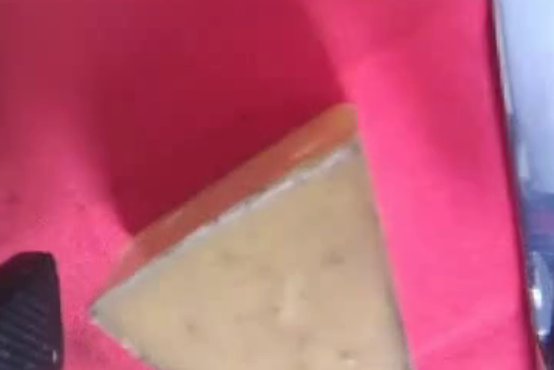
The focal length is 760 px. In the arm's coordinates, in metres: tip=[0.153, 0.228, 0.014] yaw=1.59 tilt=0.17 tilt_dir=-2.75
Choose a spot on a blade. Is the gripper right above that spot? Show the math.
Blade: at (543, 17)
Where the gripper would land: (301, 299)
Error right in the picture: about 0.042 m
Error up in the picture: about 0.042 m
Picture right, in the arm's axes = (cos(yaw), sin(yaw)) = (cos(1.59), sin(1.59)) = (-0.019, 1.000)
Picture up, in the arm's axes = (-sin(yaw), cos(yaw)) = (-1.000, -0.019)
Move = error right * picture right + error up * picture up = 0.042 * (-0.019, 1.000) + 0.042 * (-1.000, -0.019) = (-0.043, 0.041) m
New position = tip + move = (0.153, 0.228) + (-0.043, 0.041) = (0.110, 0.269) m
Distance to move = sqrt((-0.043)^2 + 0.041^2) = 0.059 m
Lined up (within 0.02 m)? 0.059 >= 0.02, so no
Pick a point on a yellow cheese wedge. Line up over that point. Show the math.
Yellow cheese wedge: at (254, 296)
Where the gripper would land: (301, 299)
Error right in the picture: about -0.007 m
Error up in the picture: about 0.003 m
Picture right, in the arm's axes = (cos(yaw), sin(yaw)) = (cos(1.59), sin(1.59)) = (-0.019, 1.000)
Picture up, in the arm's axes = (-sin(yaw), cos(yaw)) = (-1.000, -0.019)
Move = error right * picture right + error up * picture up = -0.007 * (-0.019, 1.000) + 0.003 * (-1.000, -0.019) = (-0.003, -0.007) m
New position = tip + move = (0.153, 0.228) + (-0.003, -0.007) = (0.150, 0.221) m
Distance to move = sqrt((-0.003)^2 + (-0.007)^2) = 0.008 m
Lined up before the move (within 0.02 m)? 0.008 < 0.02, so yes
